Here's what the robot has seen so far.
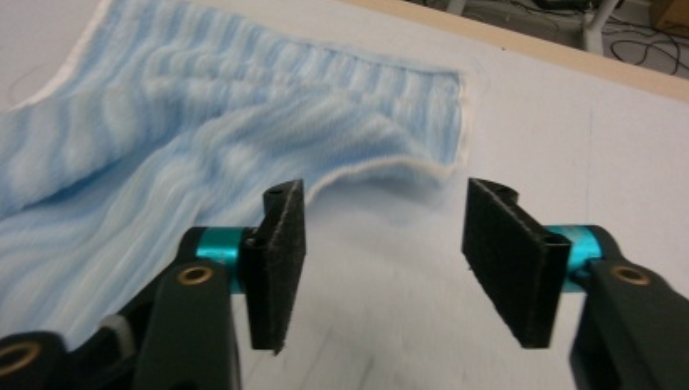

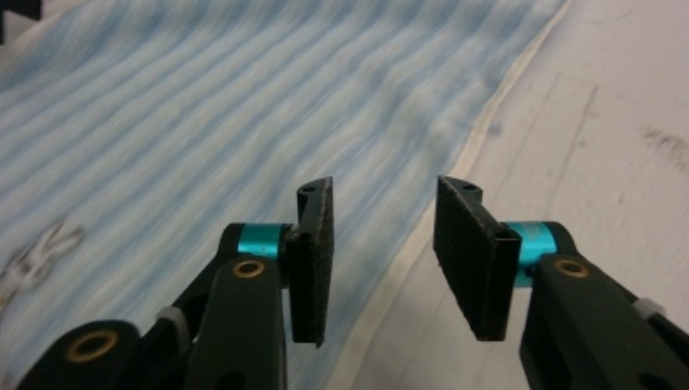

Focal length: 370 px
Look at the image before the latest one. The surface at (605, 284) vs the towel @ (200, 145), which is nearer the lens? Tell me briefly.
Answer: That would be the surface at (605, 284).
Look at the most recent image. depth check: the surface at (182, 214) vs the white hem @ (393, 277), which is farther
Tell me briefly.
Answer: The more distant is the surface at (182, 214).
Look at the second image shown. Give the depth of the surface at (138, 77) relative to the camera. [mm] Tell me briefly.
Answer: Approximately 214 millimetres.
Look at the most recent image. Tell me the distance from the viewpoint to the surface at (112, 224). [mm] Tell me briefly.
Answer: Maybe 154 millimetres.
